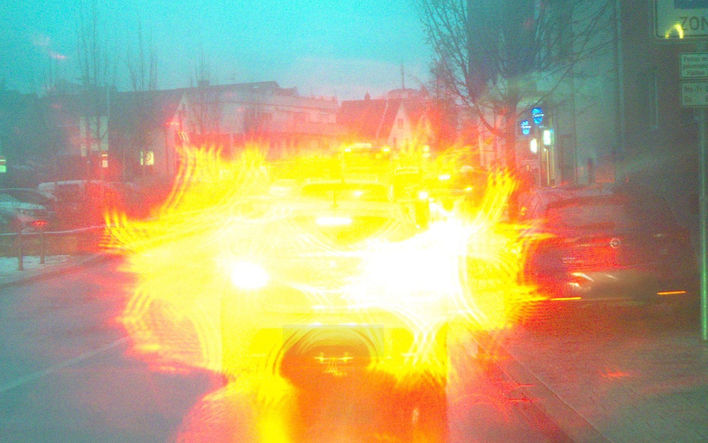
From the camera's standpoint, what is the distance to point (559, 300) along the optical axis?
1324 centimetres

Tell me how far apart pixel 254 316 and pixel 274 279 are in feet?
0.97

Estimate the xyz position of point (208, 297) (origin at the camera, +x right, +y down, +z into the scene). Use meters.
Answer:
(-1.04, 0.54, 9.72)

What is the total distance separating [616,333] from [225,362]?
5113 mm

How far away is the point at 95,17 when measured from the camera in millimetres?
35482

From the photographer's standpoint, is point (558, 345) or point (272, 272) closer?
point (272, 272)

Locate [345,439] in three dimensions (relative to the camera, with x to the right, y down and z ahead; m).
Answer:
(-0.06, 1.52, 9.55)

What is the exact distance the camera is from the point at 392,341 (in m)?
9.63

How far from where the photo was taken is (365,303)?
379 inches

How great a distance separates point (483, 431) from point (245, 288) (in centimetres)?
214

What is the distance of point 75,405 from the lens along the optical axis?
32.0 feet

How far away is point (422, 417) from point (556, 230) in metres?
4.31

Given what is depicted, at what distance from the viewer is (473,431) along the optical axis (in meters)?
8.81

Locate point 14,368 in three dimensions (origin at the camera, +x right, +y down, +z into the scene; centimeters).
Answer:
(-293, 126, 1170)

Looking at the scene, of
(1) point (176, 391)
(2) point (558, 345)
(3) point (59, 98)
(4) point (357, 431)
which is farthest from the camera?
(3) point (59, 98)

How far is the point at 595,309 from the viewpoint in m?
13.2

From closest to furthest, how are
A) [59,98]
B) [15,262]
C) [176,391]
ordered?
[176,391] < [15,262] < [59,98]

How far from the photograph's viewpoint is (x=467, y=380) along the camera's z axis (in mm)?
9389

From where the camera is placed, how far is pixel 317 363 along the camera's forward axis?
9.58m

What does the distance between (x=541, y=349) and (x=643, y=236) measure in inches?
60.6

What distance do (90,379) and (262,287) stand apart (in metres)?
2.29

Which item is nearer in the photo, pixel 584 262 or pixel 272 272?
pixel 272 272
